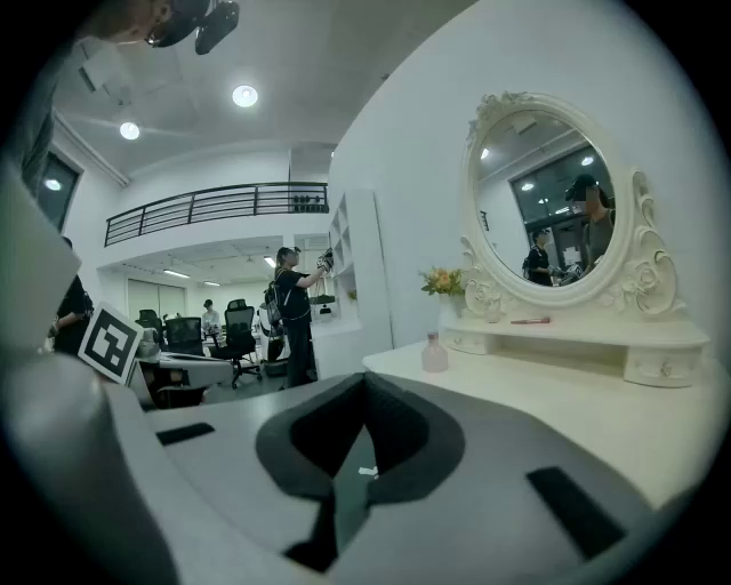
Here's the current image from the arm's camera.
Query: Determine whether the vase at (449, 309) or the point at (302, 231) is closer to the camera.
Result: the vase at (449, 309)
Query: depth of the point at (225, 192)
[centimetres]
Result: about 281.9 cm
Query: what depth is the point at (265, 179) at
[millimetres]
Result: about 3253 mm
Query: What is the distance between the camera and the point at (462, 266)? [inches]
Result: about 26.3 in
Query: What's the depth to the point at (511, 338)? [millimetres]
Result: about 407 mm
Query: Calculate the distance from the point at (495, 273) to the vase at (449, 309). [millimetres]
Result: about 240 mm
